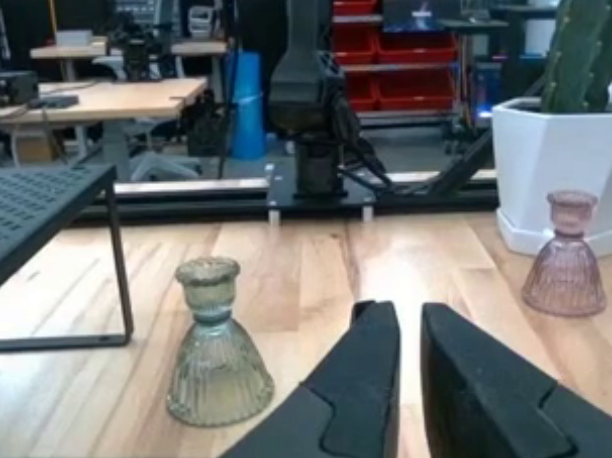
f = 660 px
Q1. Please tell me the depth of the point at column 174, row 142 as seen from the camera. Answer in inches.
A1. 114.3 in

Q2. Is the point at column 320, row 75 nearer the camera than the point at column 402, row 11 is? (Y/N)
A2. Y

Q3. Depth of the point at column 148, row 446 from the viewer (inches)?
A3. 15.4 in

Q4. In the actual world, the point at column 505, row 65 is how far from the point at column 495, row 358 (inches)?
A4. 158.2 in

Q5. Please determine whether the point at column 598, row 13 is closer to the camera than the point at column 495, row 358. (Y/N)
A5. N

Q6. At what distance from the camera does the point at column 505, row 65 appear (inches)?
A6. 149.5 in

Q7. How distant is the point at column 402, row 11 from the point at column 148, row 446 (inches)?
A7. 180.5 in

Q8. Measure the straight-line distance from the point at column 174, row 142 to the point at column 598, row 13. Answer in inches.
A8. 97.9 in

